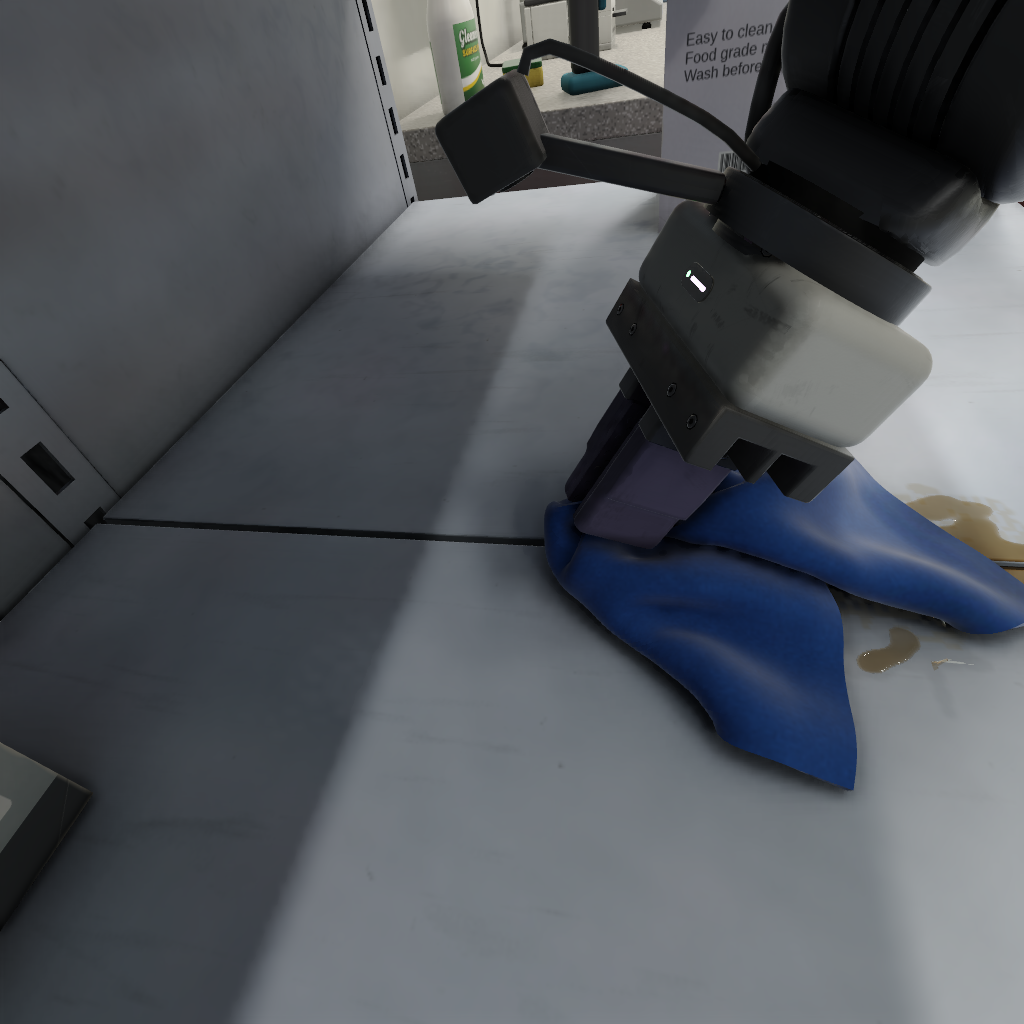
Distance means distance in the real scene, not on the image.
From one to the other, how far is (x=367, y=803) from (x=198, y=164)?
44.9 centimetres

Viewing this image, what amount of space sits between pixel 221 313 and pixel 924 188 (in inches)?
17.56

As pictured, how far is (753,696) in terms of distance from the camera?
0.608 feet

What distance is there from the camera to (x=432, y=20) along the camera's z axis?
0.727m

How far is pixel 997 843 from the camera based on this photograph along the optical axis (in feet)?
0.529

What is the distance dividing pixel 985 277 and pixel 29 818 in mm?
605

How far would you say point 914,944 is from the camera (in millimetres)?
148

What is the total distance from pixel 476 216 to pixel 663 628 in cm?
61.1

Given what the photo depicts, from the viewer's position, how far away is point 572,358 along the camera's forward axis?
39.3 cm

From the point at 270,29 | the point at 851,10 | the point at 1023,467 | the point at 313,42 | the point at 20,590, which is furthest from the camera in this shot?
the point at 313,42

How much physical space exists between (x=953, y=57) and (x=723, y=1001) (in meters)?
0.233

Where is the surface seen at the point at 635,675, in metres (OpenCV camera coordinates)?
(0.048, 0.064, 0.215)

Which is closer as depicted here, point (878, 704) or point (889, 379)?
point (889, 379)

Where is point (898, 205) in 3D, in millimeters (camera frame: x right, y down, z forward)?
(95, -75, 136)

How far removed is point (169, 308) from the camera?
1.256 ft

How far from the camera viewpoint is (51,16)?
30.3cm

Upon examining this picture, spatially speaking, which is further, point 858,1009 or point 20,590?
point 20,590

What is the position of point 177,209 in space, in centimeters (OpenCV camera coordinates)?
(-23.4, -21.2, 38.6)

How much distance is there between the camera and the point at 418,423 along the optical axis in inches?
14.26

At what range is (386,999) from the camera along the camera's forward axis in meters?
0.156

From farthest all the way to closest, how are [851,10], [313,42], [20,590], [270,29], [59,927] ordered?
[313,42] → [270,29] → [20,590] → [59,927] → [851,10]

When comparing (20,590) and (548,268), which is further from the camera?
(548,268)

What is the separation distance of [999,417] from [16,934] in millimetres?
469
